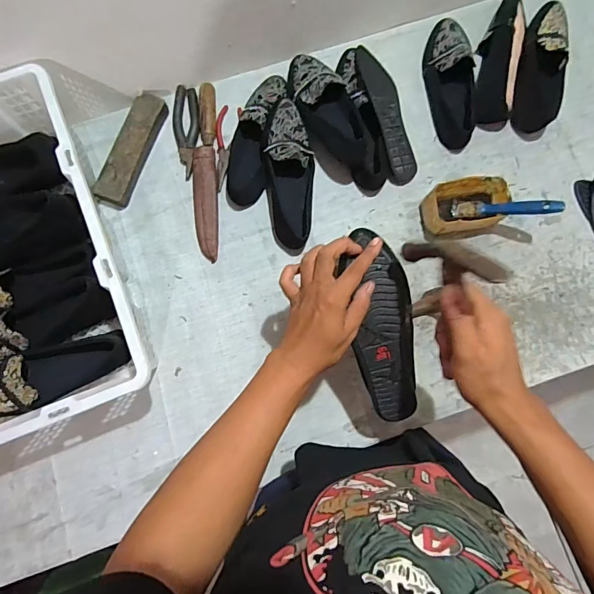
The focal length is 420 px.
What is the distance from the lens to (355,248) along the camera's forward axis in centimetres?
49.2

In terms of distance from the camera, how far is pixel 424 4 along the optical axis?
747mm

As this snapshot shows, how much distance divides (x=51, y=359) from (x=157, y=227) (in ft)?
0.883

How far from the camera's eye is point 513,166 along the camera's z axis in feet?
2.442

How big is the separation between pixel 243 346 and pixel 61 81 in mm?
508

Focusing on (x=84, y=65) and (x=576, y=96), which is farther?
(x=576, y=96)

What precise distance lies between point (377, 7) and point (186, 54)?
1.131 feet

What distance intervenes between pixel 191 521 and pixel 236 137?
0.583 meters

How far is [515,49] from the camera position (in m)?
0.727

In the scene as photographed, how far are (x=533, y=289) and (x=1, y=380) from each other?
33.20 inches

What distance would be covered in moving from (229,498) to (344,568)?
0.148 meters

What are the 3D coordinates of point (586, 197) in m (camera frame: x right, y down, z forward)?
(0.506, -0.175, 0.732)

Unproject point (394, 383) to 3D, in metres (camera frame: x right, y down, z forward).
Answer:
(0.126, 0.111, 0.545)

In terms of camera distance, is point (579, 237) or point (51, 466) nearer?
point (51, 466)

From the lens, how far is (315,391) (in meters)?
0.677

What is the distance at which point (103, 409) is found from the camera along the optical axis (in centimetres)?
66.5

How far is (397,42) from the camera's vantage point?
0.770 meters

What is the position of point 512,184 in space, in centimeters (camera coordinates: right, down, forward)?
(38.6, -20.2, 74.6)

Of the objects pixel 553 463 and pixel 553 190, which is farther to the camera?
pixel 553 190

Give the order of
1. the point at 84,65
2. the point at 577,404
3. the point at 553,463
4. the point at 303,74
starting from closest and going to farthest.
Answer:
the point at 553,463
the point at 84,65
the point at 303,74
the point at 577,404

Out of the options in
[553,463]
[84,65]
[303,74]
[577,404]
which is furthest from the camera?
[577,404]

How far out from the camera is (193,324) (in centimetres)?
68.9

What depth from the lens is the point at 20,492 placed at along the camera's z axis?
0.646 metres
